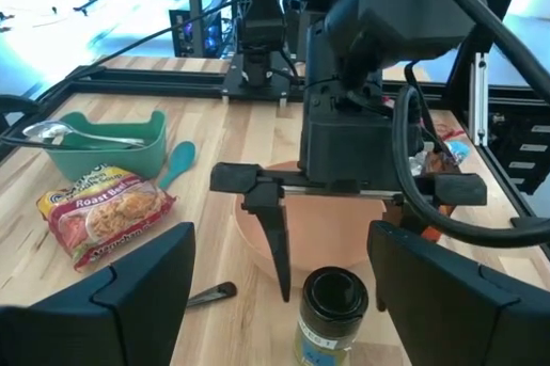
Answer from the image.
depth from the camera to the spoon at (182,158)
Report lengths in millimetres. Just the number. 507
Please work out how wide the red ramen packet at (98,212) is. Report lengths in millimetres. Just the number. 117
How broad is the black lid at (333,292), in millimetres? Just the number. 42
